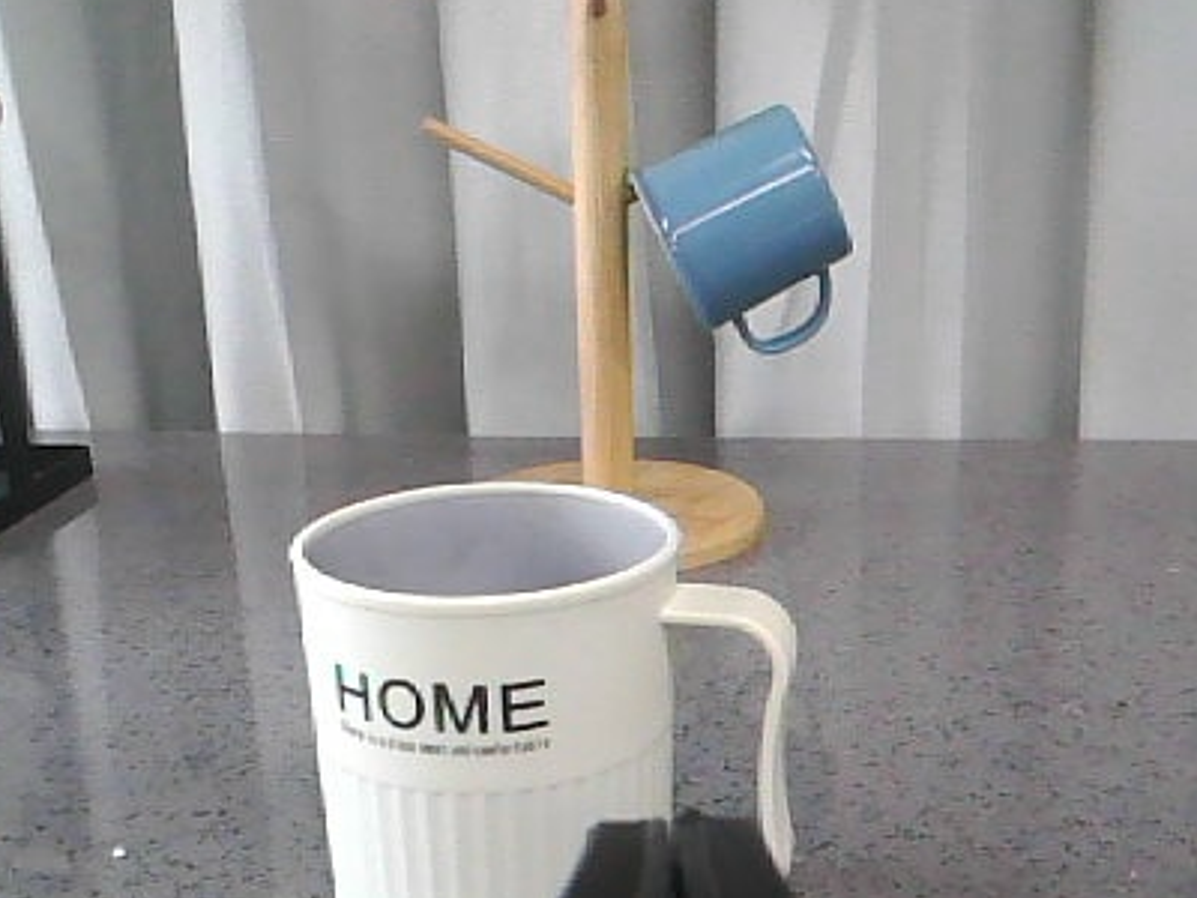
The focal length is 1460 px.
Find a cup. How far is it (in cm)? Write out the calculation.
Position in the image: (746, 217)
Edge pixels: (681, 274), (835, 201)
Span in the image = sqrt((835 - 681)^2 + (274 - 201)^2) = 170 px
True span ≈ 6.5 cm
Depth = focal length * true span / span in the image = 1460 * 6.5 / 170 = 55.8 cm
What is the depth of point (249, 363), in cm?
76.9
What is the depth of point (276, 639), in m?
0.508
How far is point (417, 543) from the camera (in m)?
0.341
